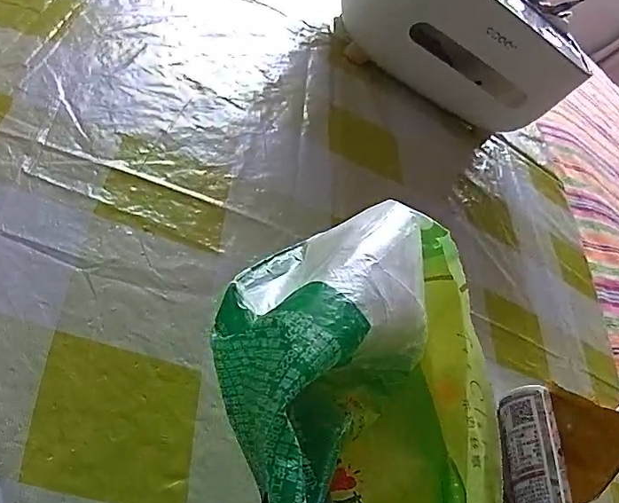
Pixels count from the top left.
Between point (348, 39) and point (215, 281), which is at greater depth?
Point (348, 39)
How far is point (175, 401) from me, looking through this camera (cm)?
Roughly 18.4 centimeters
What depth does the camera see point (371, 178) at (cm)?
Roughly 33.6 centimeters
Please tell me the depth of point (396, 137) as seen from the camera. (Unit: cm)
Roughly 38.8 centimeters
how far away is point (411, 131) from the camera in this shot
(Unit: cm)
Roughly 40.7 centimeters
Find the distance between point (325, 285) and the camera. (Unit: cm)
Roughly 11.3 centimeters
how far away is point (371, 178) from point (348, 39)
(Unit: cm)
Roughly 18.4 centimeters
